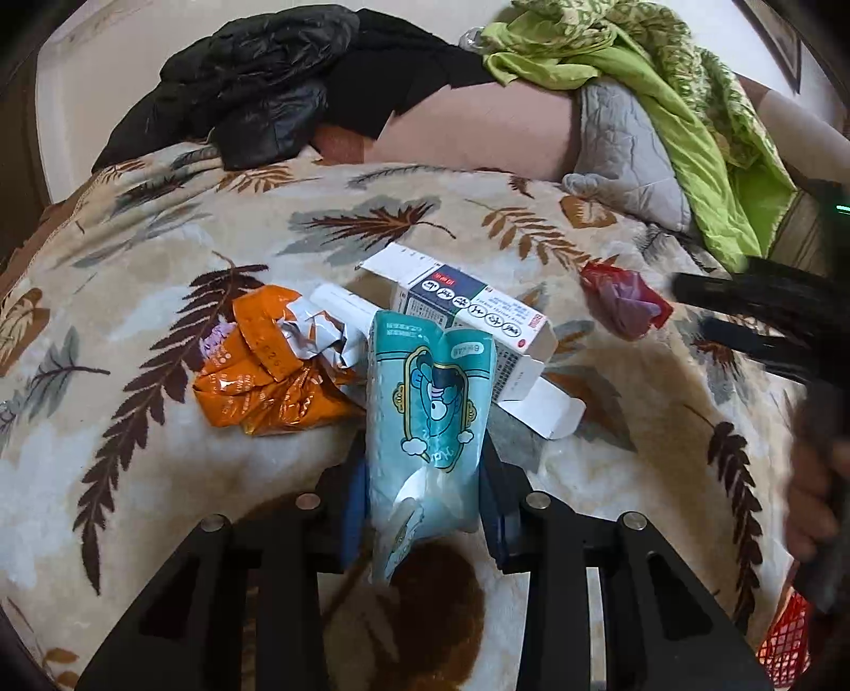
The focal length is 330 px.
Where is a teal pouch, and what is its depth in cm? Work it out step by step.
Location: (429, 375)
Opposite edges: (367, 445), (480, 450)
Span in pixels = √((480 - 367)² + (450 - 445)²) = 113 px
Real span ≈ 3.5 cm
Depth = focal length · real span / span in pixels = 330 · 3.5 / 113 = 10.2 cm
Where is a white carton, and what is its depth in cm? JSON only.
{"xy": [435, 291], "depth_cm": 16.8}
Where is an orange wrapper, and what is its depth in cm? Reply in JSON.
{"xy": [255, 385], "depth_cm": 11.5}
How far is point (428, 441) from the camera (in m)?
0.099
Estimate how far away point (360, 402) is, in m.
0.135
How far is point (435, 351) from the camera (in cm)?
10.9
